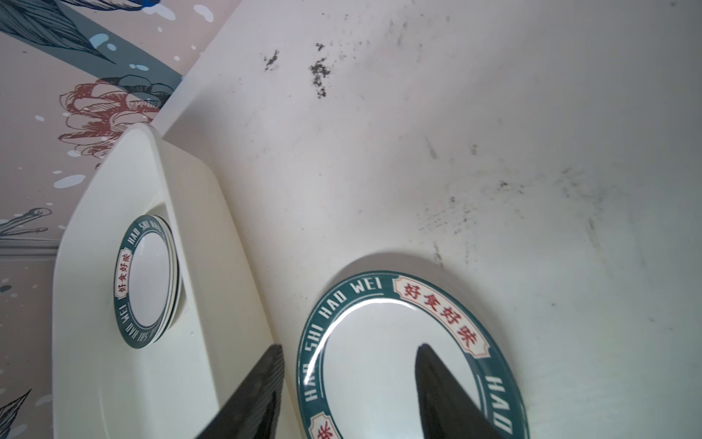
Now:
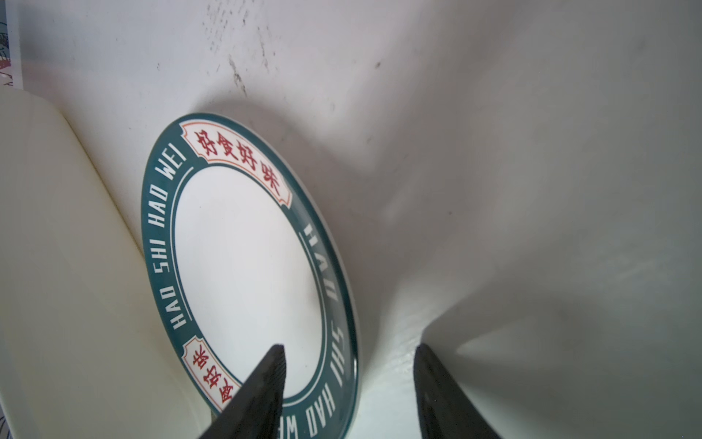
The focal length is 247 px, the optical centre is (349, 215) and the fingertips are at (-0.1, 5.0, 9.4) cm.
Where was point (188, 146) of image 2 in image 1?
[391, 284]
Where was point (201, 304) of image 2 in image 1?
[339, 387]
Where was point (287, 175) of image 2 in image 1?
[493, 345]
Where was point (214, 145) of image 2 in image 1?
[419, 295]
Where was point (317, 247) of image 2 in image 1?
[498, 393]
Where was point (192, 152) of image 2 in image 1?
[391, 287]
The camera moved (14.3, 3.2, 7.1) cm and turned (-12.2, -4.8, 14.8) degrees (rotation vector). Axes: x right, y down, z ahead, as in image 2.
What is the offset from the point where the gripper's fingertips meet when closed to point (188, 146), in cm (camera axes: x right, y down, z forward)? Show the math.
In image 1: (391, 284)
Lens distortion: small
With the camera's turn undone = (391, 284) rotated by (12.2, 4.8, -14.8) degrees = (420, 216)
Disparity in x = 420 − 188 = 232 px
Pixels from centre = 420 − 349 = 71 px
Depth = (focal length × move right − pixels from centre × move ahead) ÷ disparity = (247 × 14.3 − 71 × 7.1) ÷ 232 = (3532.1 − 504.1) ÷ 232 = 3028 ÷ 232 = 13.1 cm
Right of the camera ≈ -8.6 cm
Down from the camera ≈ -3.5 cm
From the fingertips = (right, down, depth) − fingertips = (-8.6, -3.5, 13.1) − (-0.1, 5.0, 9.4) = (-8.5, -8.5, 3.7) cm
Between the fingers? no
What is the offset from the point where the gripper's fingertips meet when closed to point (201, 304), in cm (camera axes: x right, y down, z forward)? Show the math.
In image 1: (339, 387)
Lens distortion: small
With the camera's turn undone = (339, 387) rotated by (12.2, 4.8, -14.8) degrees = (393, 314)
Disparity in x = 393 − 201 = 192 px
Pixels from centre = 393 − 349 = 44 px
Depth = (focal length × move right − pixels from centre × move ahead) ÷ disparity = (247 × 14.3 − 44 × 7.1) ÷ 192 = (3532.1 − 312.4) ÷ 192 = 3219.7 ÷ 192 = 16.8 cm
Right of the camera ≈ -10.1 cm
Down from the camera ≈ 5.7 cm
From the fingertips = (right, down, depth) − fingertips = (-10.1, 5.7, 16.8) − (-0.1, 5.0, 9.4) = (-10.0, 0.7, 7.4) cm
Between the fingers? no
